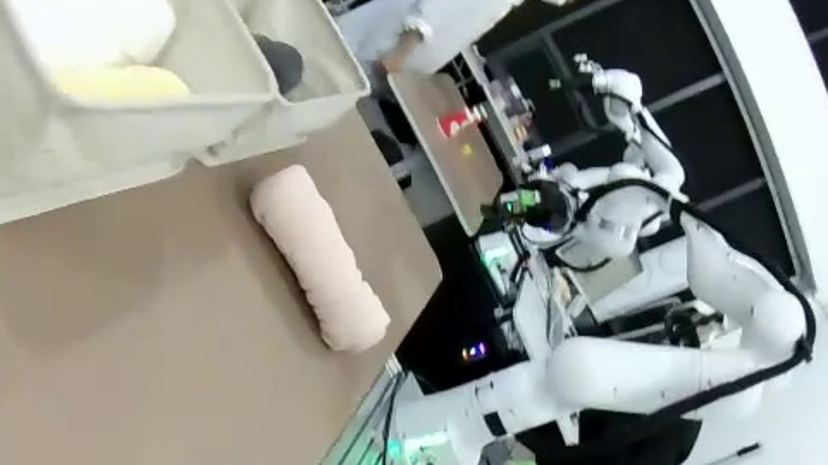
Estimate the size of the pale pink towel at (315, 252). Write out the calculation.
Actual size ≈ 21.5 cm
Endpoints: (272, 175), (369, 347)
Size in pixels = √((369 − 272)² + (347 − 175)²) = 197 px
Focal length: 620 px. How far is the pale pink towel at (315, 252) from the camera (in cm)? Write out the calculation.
Distance = focal length × actual size ÷ size in pixels = 620 × 21.5 ÷ 197 = 67.7 cm
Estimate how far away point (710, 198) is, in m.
3.927
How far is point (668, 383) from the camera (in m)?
0.876
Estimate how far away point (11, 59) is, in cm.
29.4
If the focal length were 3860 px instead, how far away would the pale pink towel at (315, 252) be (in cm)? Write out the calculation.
Distance = focal length × actual size ÷ size in pixels = 3860 × 21.5 ÷ 197 = 421.3 cm
